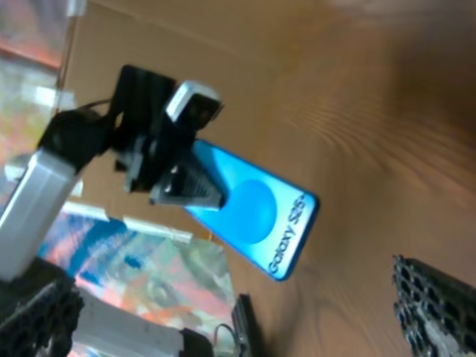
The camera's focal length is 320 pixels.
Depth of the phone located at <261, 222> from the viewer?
roughly 0.27 meters
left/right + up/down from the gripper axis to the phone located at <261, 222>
right: 0.03 meters; down: 0.07 meters
